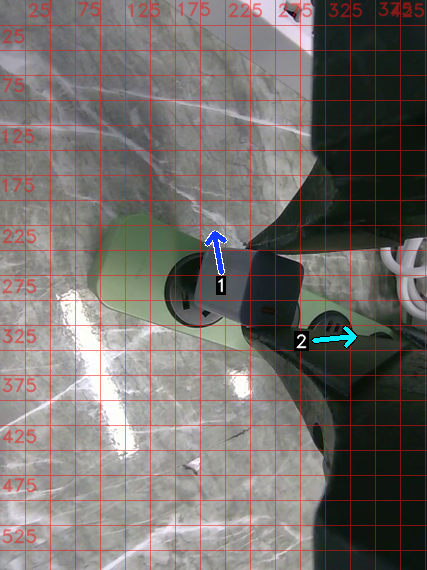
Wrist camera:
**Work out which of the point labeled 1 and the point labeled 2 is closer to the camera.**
The point labeled 2

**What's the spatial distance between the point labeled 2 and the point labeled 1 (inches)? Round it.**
Around 4 in

